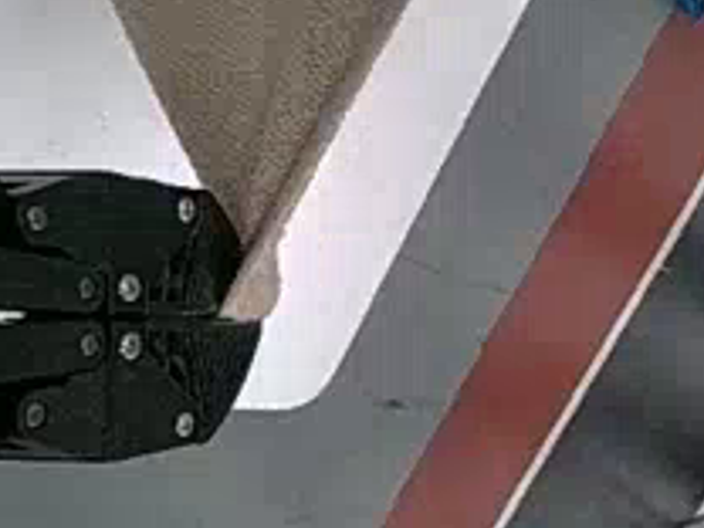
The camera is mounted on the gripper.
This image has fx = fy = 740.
the point at (577,380) or the point at (380,472) nearer to camera
A) the point at (380,472)
B) the point at (577,380)
A
Tell me how far into the scene the point at (553,404) sits, measured from the camera.
A) 4.24 metres
B) 6.16 metres
C) 2.92 metres
C
Tell me how far into the scene the point at (482,22) sits, measured from the camera.
A) 1.14 metres
B) 0.26 metres
C) 0.54 metres
C
I want to know how far the point at (394,346) is from the camera.
A) 15.23 metres
B) 7.82 metres
C) 2.06 metres
D) 4.02 metres
C
Distance of the point at (553,404) relative to the point at (604,147)?
A) 2.20 metres
B) 1.16 metres
C) 0.61 metres
B
Range to the point at (604,147)?
A) 1.02 metres
B) 1.52 metres
C) 3.38 metres
D) 2.27 metres
D
How far does the point at (577,380) sit from the point at (380,472)?
A) 3.28 metres
B) 1.88 metres
C) 1.08 metres
D) 0.62 metres
C
Camera distance of the point at (573,116)?
A) 2.10 metres
B) 4.06 metres
A
